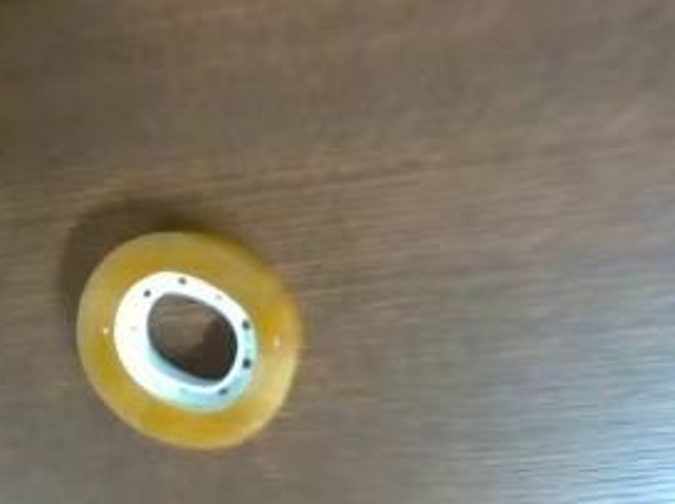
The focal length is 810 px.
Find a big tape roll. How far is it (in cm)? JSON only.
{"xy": [196, 413], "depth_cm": 21.0}
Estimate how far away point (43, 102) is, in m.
0.213
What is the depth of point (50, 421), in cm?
23.0
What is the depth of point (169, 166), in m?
0.213
